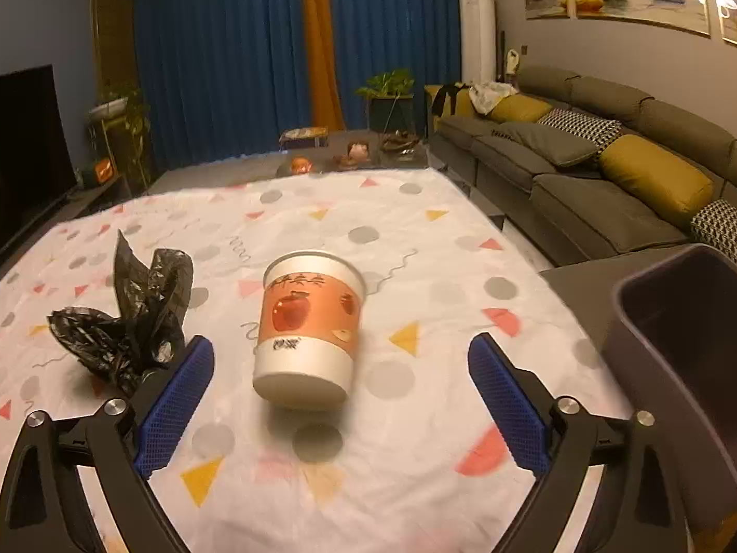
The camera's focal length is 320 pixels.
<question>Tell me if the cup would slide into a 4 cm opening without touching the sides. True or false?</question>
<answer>False.</answer>
